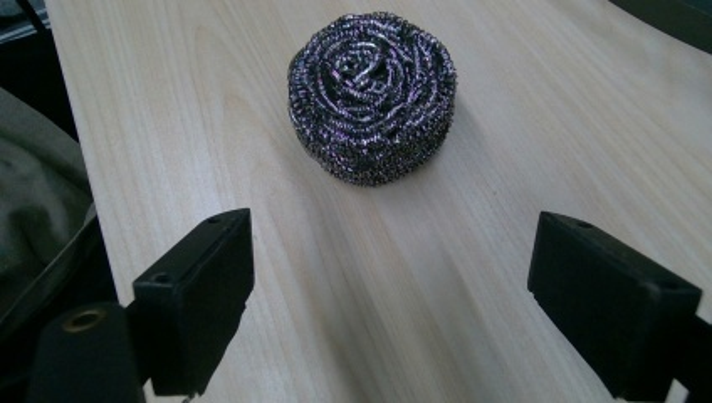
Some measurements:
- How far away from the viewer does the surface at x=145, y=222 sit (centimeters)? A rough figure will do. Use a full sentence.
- The estimated depth of the surface at x=145, y=222 from the camera is 15 centimeters.
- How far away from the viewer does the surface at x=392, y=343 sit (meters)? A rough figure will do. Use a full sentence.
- Measured from the camera, the surface at x=392, y=343 is 0.13 meters away.
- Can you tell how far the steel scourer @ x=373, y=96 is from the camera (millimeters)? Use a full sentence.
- From where the picture was taken, the steel scourer @ x=373, y=96 is about 114 millimeters away.
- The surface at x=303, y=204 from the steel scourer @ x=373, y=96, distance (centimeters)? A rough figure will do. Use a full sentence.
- The actual distance between the surface at x=303, y=204 and the steel scourer @ x=373, y=96 is close to 5 centimeters.
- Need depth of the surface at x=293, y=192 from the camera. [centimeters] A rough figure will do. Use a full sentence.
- Relative to the camera, the surface at x=293, y=192 sits at a depth of 15 centimeters.
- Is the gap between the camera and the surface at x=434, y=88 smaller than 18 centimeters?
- Yep.
